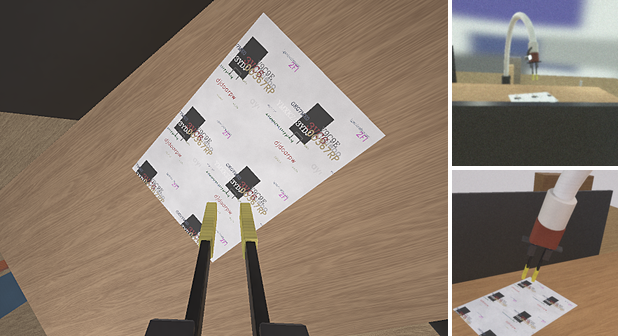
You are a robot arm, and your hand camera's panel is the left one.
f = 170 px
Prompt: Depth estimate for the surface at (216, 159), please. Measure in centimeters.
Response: Looks like 25.9 centimeters.

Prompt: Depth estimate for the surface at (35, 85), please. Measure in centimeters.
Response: Looks like 55.5 centimeters.

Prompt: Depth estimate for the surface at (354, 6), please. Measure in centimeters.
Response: Looks like 19.3 centimeters.

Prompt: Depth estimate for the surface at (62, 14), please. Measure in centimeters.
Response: Looks like 42.5 centimeters.

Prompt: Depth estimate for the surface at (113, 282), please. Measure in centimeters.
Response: Looks like 35.3 centimeters.

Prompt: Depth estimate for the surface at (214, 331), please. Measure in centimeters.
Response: Looks like 30.7 centimeters.

